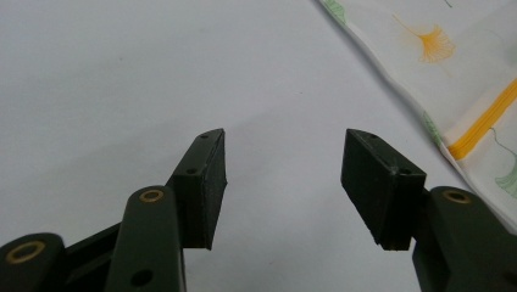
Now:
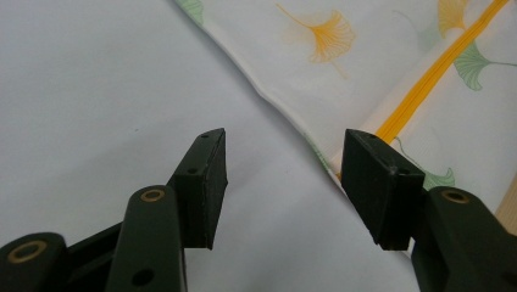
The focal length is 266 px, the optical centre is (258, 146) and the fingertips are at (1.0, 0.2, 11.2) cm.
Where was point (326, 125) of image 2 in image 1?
[437, 108]
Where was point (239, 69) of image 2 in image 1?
[370, 60]
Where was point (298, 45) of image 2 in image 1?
[409, 48]
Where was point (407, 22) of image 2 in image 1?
[497, 39]
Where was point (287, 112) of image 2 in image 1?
[407, 95]
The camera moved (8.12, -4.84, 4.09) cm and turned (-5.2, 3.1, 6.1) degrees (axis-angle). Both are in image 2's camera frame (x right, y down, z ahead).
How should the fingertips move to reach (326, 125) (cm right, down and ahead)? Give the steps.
Match in image 1: (437, 108)
Lens distortion: small
Without the rotation = (437, 108) rotated by (5.2, -3.1, -6.1) degrees = (414, 67)
Shift in x = 414 - 326 = 88 px
Pixels from centre = 414 - 258 = 156 px
Depth = (focal length × move right - pixels from centre × move ahead) / shift = (266 × 8.12 - 156 × 4.09) / 88 = (2159.92 - 638.04) / 88 = 1521.88 / 88 = 17.3 cm
Right of the camera = (x - centre x) × depth / focal length = (326 - 258) × 17.3 / 266 = 4.4 cm
Down from the camera = (y - centre y) × depth / focal length = (125 - 146) × 17.3 / 266 = -1.4 cm
Offset = (right, down, depth) - fingertips = (4.4, -1.4, 17.3) - (1.0, 0.2, 11.2) = (3.4, -1.6, 6.1) cm
If I closed now, would that point be between the fingertips? no
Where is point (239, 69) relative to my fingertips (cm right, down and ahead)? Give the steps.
Match in image 1: (370, 60)
Lens distortion: small
Without the rotation = (370, 60) rotated by (5.2, -3.1, -6.1) degrees = (346, 24)
Shift in x = 346 - 239 = 107 px
Pixels from centre = 346 - 258 = 88 px
Depth = (focal length × move right - pixels from centre × move ahead) / shift = (266 × 8.12 - 88 × 4.09) / 107 = (2159.92 - 359.92) / 107 = 1800 / 107 = 16.8 cm
Right of the camera = (x - centre x) × depth / focal length = (239 - 258) × 16.8 / 266 = -1.2 cm
Down from the camera = (y - centre y) × depth / focal length = (69 - 146) × 16.8 / 266 = -4.9 cm
Offset = (right, down, depth) - fingertips = (-1.2, -4.9, 16.8) - (1.0, 0.2, 11.2) = (-2.2, -5.1, 5.6) cm
If I closed now, would that point be between the fingertips? no
